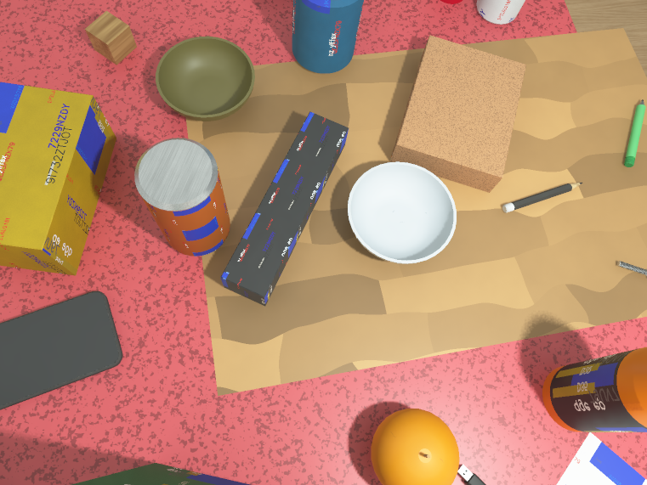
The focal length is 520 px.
depth check: the bolt seen at (634, 268) beyond the can seen at (184, 194)?

Yes

depth check: the bowl seen at (205, 78) beyond pixel (481, 407)?

Yes

depth check: pixel (441, 464) beyond pixel (67, 95)?

No

